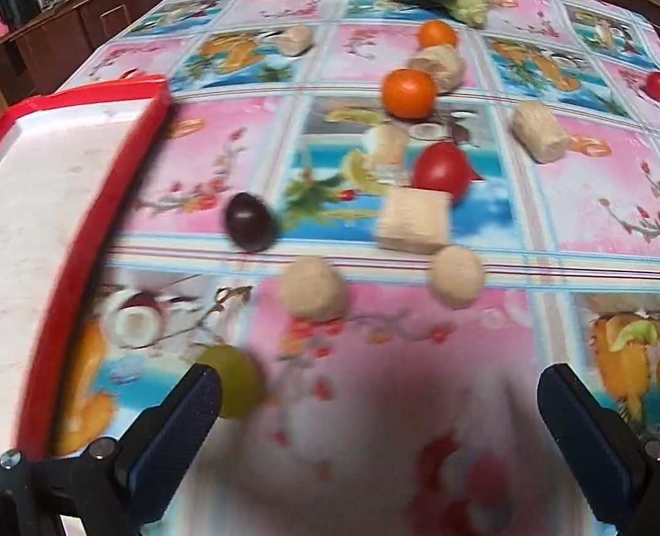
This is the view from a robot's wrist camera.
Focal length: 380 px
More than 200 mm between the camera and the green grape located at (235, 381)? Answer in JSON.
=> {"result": false}
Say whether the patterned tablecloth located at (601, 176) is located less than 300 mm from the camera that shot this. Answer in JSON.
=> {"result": true}
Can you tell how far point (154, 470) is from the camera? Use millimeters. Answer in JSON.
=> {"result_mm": 70}
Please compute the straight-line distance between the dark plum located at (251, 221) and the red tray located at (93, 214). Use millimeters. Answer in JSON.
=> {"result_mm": 86}
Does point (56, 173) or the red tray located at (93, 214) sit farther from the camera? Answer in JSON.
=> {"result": "point (56, 173)"}
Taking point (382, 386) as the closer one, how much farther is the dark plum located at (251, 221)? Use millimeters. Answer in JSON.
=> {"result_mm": 26}
